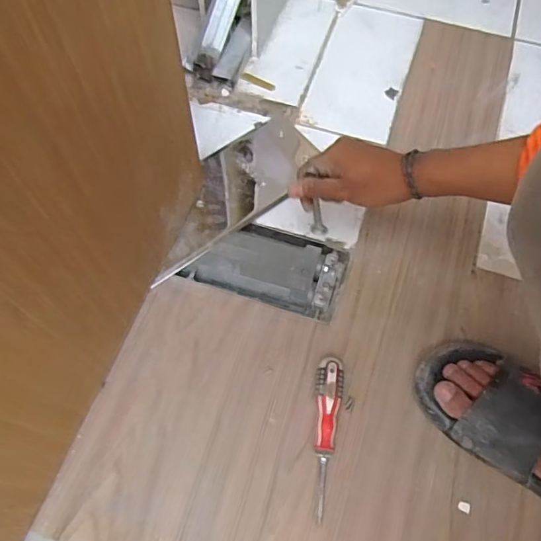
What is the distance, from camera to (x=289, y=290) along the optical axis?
62.5 centimetres

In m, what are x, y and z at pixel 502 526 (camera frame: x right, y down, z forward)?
(0.239, 0.264, 0.506)

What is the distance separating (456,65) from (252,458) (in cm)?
68.0

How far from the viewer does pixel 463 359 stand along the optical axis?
55.6cm

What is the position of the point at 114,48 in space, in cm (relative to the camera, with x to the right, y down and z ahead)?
(-12.2, -17.3, 38.3)

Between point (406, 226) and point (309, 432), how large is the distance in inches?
12.10

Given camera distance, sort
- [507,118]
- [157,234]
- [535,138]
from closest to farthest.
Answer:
[535,138], [157,234], [507,118]

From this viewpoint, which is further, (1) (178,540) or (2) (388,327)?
(2) (388,327)

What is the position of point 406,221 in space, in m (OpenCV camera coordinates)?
(0.188, -0.068, 0.679)

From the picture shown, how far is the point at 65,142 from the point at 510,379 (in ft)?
1.615

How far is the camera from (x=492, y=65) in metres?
0.798

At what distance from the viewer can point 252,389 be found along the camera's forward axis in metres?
0.570

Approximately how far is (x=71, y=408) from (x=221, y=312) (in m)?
0.200

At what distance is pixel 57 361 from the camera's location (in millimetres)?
448

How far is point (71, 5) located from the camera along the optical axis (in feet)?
1.044

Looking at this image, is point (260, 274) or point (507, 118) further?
point (507, 118)

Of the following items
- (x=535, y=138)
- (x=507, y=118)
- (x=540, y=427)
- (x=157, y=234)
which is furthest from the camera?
(x=507, y=118)

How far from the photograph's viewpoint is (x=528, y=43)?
81.9cm

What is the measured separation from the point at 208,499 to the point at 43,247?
1.041ft

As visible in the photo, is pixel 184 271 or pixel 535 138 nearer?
pixel 535 138

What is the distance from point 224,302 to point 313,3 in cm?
57.9

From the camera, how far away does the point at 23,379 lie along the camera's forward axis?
404 mm

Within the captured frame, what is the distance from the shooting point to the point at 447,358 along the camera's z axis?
55.4cm
